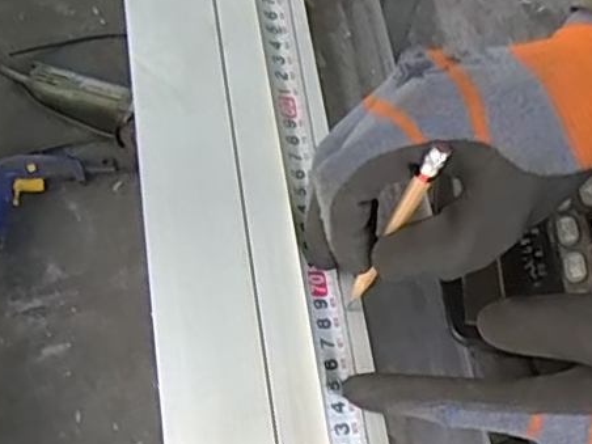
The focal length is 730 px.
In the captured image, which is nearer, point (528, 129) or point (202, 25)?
point (528, 129)

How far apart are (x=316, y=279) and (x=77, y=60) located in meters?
0.93

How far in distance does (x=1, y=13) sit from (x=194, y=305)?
3.296 feet

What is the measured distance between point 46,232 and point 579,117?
2.960 ft

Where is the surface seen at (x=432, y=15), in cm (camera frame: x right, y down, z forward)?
(23.3, -35.2, 127.4)

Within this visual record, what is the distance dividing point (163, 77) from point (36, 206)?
74.1cm

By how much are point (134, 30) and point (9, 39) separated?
875 mm

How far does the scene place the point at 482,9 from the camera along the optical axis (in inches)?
50.29

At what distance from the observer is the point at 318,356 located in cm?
34.1

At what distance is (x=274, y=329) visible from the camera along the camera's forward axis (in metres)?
0.34

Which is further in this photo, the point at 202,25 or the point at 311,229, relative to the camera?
the point at 202,25

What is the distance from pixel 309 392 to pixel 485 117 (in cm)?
14.4

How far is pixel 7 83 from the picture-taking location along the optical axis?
1155mm

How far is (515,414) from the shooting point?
0.31 meters

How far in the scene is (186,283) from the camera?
34.2 centimetres

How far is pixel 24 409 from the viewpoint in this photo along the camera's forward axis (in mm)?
974

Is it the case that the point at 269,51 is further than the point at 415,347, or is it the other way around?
the point at 415,347

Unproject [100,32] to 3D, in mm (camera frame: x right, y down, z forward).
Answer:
(-320, -310, 1196)

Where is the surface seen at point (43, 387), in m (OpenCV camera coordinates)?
(-0.348, 0.228, 0.990)

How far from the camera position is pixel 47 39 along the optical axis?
1.17 meters

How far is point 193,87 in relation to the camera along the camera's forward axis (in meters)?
0.40

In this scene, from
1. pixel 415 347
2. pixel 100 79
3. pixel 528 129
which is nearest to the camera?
pixel 528 129

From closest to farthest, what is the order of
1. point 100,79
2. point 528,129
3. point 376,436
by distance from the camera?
point 528,129, point 376,436, point 100,79
